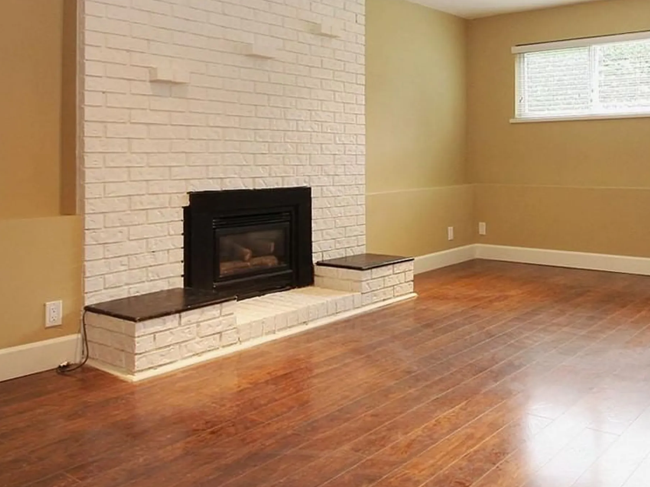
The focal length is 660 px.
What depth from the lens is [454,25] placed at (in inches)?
256

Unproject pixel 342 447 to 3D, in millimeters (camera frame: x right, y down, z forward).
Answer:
(91, 743, 2646)

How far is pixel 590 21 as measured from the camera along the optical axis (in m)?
5.70

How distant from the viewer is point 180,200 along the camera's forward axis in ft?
14.1

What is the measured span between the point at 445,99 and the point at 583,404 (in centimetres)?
424

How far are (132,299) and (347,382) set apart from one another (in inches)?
55.2

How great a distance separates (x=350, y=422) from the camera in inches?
113

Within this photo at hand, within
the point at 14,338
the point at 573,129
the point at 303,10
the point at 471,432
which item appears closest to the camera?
the point at 471,432

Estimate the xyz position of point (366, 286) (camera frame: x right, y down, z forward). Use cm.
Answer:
(32, 29, 479)

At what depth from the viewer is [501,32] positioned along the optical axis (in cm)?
640

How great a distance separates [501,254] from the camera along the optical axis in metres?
6.60

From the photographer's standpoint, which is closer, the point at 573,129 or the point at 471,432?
the point at 471,432

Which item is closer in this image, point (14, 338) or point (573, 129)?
point (14, 338)

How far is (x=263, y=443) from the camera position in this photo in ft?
9.03

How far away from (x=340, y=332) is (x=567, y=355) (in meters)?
1.40

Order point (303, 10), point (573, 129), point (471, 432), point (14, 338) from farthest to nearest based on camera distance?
point (573, 129), point (303, 10), point (14, 338), point (471, 432)

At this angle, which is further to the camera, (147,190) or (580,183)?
(580,183)

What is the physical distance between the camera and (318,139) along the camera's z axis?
5.10m

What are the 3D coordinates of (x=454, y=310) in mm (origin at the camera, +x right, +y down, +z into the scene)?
(925, 455, 4654)

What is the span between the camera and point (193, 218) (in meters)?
4.35

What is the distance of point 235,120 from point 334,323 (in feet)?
4.91

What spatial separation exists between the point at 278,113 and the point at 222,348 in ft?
5.67

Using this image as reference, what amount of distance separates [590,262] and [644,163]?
1.06 m
